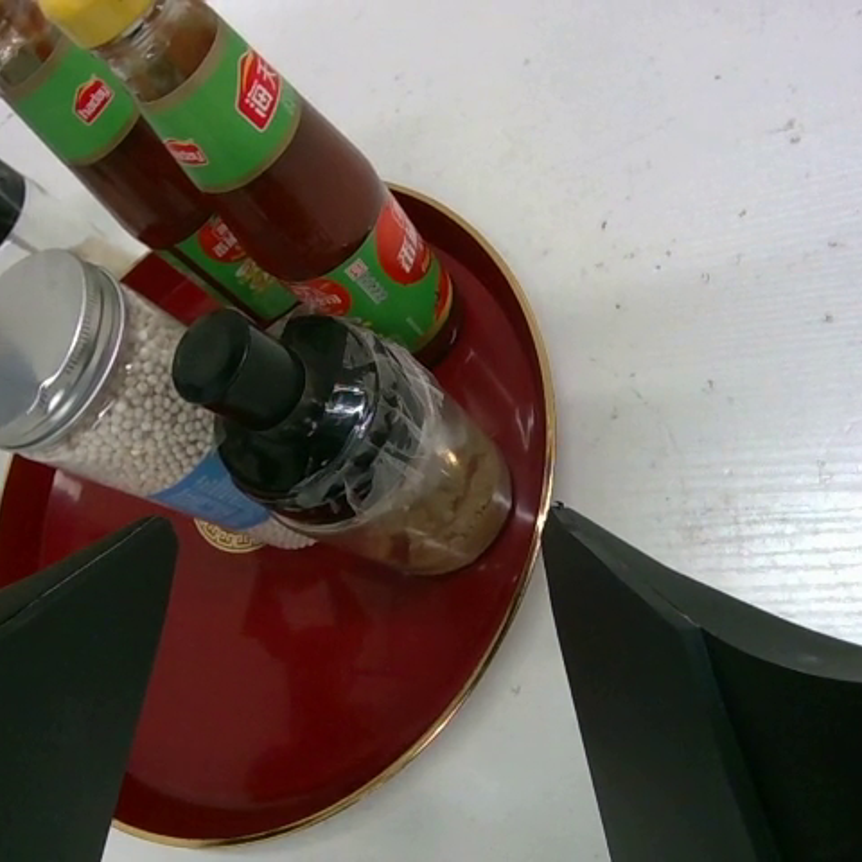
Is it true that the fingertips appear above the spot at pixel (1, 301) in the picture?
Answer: No.
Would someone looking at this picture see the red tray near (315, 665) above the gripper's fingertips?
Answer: No.
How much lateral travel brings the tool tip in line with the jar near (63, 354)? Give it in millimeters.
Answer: 76 mm left, more or less.
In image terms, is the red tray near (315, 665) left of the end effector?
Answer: Yes.
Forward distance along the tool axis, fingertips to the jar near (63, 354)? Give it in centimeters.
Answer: About 5.1 cm along the axis.
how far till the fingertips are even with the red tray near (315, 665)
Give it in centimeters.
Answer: 3.2 cm or so.
